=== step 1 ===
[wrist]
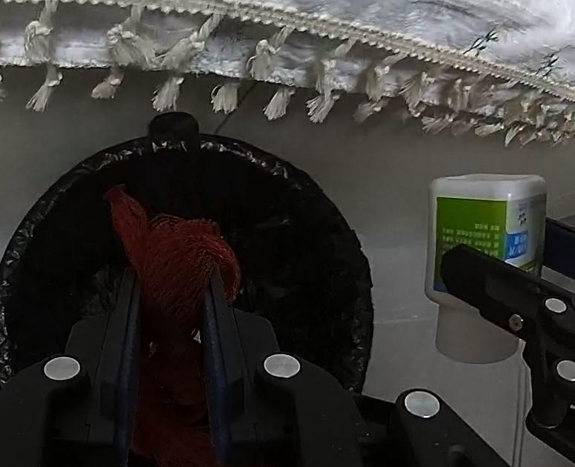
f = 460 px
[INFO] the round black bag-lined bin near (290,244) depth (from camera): 39 cm.
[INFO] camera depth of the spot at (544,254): 17 cm.
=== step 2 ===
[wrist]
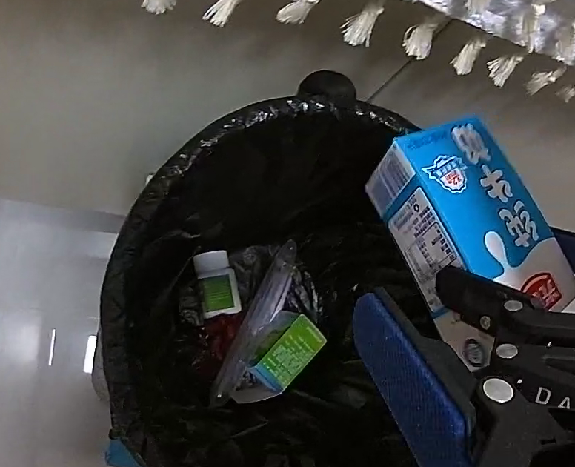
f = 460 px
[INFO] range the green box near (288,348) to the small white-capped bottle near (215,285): 10 cm.
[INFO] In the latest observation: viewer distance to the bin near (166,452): 22 cm.
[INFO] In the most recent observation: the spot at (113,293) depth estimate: 23 cm.
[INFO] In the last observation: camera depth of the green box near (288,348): 46 cm.
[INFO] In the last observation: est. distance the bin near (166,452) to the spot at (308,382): 26 cm.
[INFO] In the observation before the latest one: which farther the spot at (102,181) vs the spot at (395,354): The spot at (395,354).
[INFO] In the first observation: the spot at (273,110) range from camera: 24 cm.
